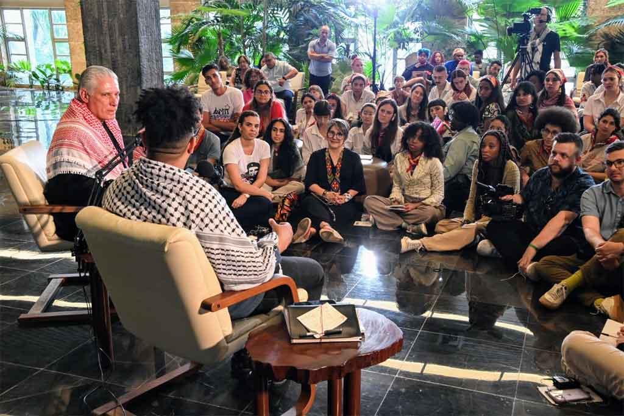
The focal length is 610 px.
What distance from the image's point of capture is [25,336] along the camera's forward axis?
316 cm

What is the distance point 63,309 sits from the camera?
11.4ft

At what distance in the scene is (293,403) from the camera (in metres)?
2.52

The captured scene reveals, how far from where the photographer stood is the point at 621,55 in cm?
1091

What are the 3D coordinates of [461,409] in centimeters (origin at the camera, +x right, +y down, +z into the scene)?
(61, 82, 247)

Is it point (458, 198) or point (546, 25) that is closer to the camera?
point (458, 198)

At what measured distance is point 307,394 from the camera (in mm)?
2143

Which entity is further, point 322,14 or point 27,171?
point 322,14

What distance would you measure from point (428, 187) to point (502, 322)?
1984 millimetres

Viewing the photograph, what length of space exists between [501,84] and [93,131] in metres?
7.11

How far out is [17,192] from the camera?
121 inches

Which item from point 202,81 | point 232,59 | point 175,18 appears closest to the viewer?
point 202,81

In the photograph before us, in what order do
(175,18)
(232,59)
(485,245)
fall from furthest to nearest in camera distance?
(175,18) → (232,59) → (485,245)

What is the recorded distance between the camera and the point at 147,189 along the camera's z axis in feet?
6.94

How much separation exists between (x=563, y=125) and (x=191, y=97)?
368 cm

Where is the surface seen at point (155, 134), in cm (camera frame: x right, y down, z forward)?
(-56, -26, 218)

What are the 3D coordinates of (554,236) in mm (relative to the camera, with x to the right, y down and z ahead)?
(1573, 182, 3936)

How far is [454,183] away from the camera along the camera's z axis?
5461 millimetres

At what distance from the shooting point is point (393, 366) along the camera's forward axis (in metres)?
2.81

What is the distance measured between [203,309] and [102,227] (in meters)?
0.44

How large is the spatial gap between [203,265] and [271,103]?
14.5 ft

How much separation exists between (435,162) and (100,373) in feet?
10.6

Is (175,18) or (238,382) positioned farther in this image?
(175,18)
